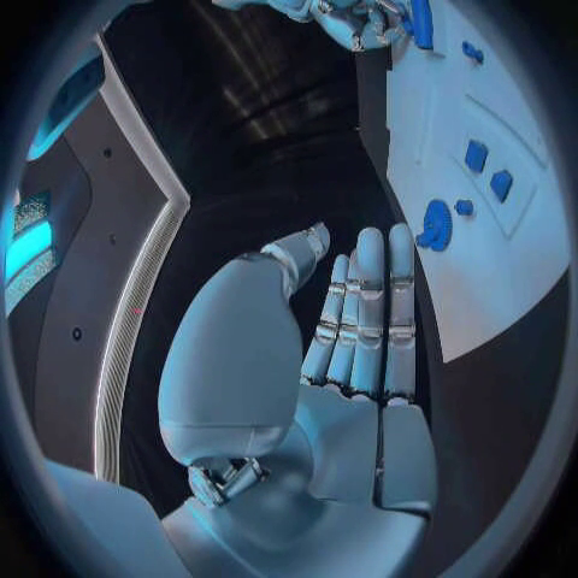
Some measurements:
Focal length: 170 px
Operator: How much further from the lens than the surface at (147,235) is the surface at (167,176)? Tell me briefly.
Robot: 0.22 m farther.
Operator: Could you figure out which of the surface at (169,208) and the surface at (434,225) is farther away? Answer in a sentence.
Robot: The surface at (169,208) is the more distant one.
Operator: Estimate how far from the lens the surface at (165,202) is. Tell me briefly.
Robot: Roughly 1.55 m.
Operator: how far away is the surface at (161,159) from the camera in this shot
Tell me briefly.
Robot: Roughly 1.52 m from the viewpoint.
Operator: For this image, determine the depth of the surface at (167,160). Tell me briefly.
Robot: About 1.58 m.
